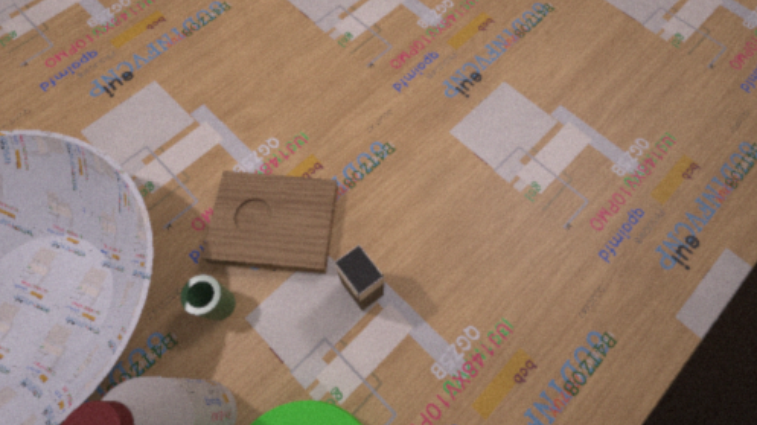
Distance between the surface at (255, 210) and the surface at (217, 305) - 95 mm
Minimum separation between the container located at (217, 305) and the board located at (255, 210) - 20 mm
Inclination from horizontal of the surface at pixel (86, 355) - 44°
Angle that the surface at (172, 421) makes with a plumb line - 27°
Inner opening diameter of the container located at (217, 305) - 21 mm
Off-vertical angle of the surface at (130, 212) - 39°
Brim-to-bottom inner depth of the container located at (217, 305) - 40 mm
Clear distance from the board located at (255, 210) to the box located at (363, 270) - 16 mm
